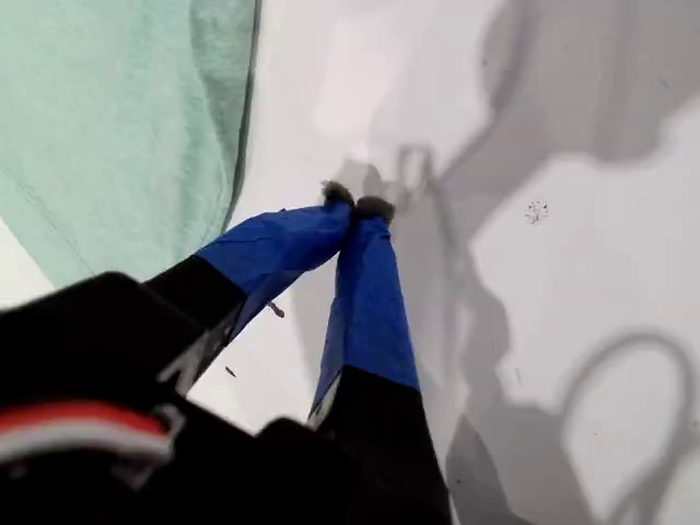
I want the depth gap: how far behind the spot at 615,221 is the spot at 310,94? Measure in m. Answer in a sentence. Relative to the spot at 615,221, the spot at 310,94 is further back by 0.030 m.
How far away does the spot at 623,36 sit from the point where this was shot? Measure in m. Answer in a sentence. From the look of it, the spot at 623,36 is 0.125 m from the camera.
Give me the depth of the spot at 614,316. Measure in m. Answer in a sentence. Seen from the camera, the spot at 614,316 lies at a depth of 0.154 m.
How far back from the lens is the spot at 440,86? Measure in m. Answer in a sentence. The picture puts the spot at 440,86 at a depth of 0.150 m.
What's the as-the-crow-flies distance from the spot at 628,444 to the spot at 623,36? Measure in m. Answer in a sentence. The straight-line distance between the spot at 628,444 and the spot at 623,36 is 0.119 m.
